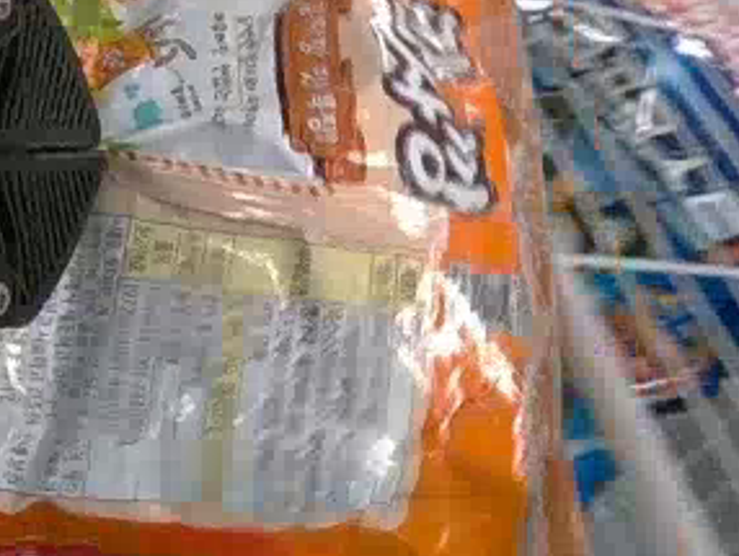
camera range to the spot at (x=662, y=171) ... 472 millimetres
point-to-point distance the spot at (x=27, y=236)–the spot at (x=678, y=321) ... 351 millimetres
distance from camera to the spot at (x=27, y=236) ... 155 millimetres
